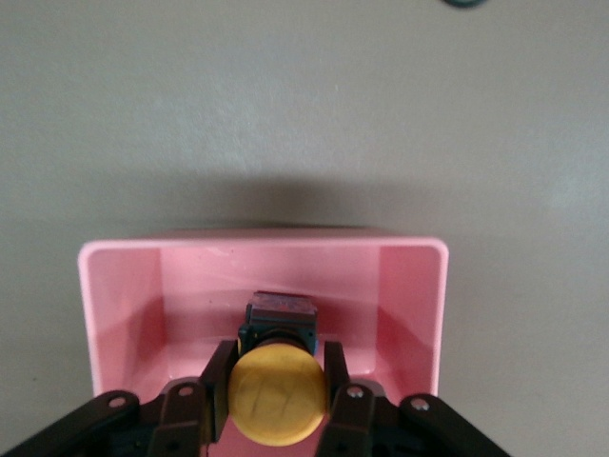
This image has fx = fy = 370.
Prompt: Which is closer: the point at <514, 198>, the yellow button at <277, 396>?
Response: the yellow button at <277, 396>

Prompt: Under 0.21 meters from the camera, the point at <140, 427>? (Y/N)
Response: Y

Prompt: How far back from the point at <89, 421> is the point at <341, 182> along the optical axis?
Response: around 0.111 meters

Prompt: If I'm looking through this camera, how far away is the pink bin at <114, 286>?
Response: around 0.153 meters

